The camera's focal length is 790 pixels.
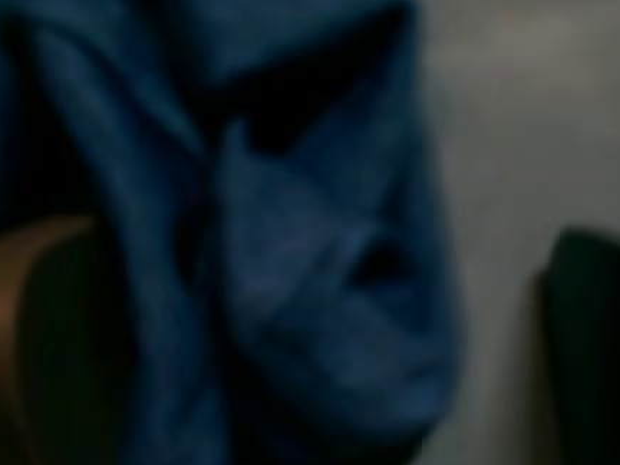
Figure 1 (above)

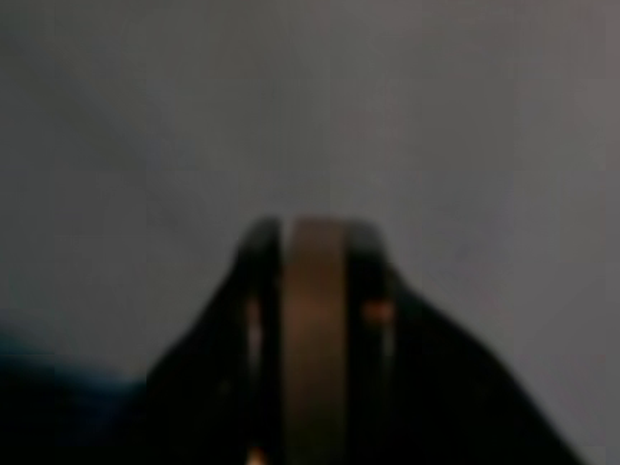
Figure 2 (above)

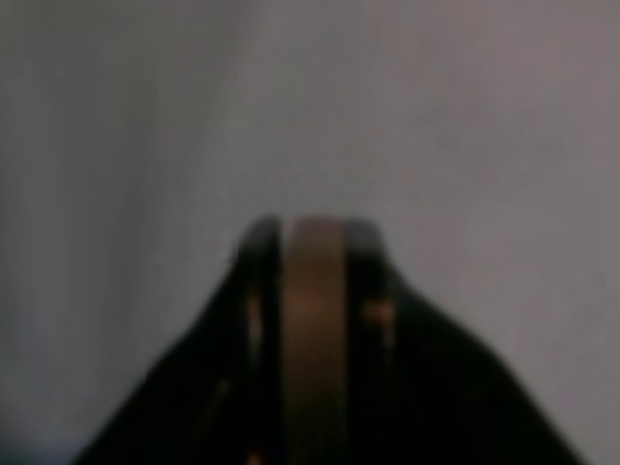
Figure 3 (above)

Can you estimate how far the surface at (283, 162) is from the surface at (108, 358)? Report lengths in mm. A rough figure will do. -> 67 millimetres
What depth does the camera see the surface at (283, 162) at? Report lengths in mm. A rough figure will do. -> 210 millimetres
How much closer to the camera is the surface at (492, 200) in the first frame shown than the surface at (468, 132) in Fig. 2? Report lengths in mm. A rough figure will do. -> 97 millimetres
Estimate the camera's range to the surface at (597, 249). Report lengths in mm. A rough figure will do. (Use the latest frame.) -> 203 millimetres
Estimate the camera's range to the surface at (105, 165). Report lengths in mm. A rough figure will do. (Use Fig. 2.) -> 235 millimetres
